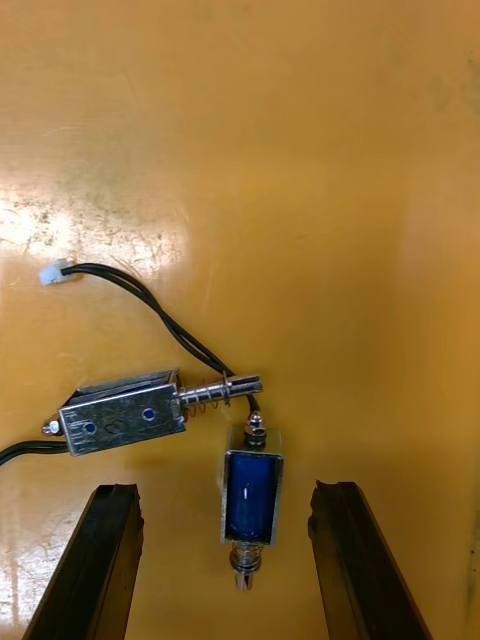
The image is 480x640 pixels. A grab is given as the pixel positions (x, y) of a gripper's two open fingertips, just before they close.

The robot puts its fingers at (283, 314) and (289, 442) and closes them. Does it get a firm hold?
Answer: No

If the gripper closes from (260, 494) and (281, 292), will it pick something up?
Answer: No

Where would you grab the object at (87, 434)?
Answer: [[134, 509], [135, 286]]

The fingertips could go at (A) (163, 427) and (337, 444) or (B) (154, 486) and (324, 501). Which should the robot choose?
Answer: B

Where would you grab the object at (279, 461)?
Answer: [[179, 494], [302, 503]]

